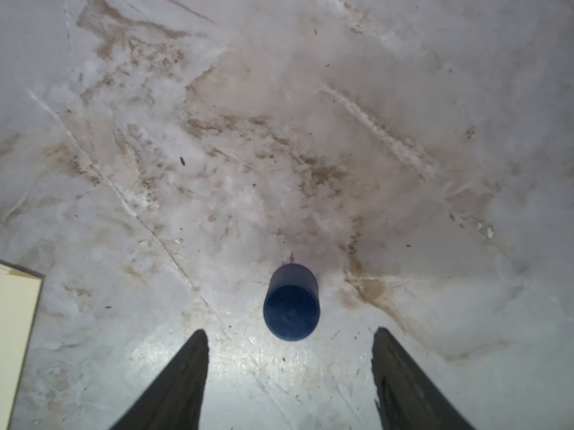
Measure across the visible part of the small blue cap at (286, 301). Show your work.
True size ≈ 2.4 cm
Edge pixels: (264, 301), (319, 301)
Apparent size = 319 − 264 = 55 px
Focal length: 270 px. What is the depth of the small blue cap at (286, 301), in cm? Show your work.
Depth = focal length × true size ÷ apparent size = 270 × 2.4 ÷ 55 = 11.8 cm
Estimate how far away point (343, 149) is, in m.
0.13
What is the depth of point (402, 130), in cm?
13.1
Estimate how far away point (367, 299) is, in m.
0.14
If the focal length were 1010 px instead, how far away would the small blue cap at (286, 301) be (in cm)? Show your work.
Depth = focal length × true size ÷ apparent size = 1010 × 2.4 ÷ 55 = 44.1 cm
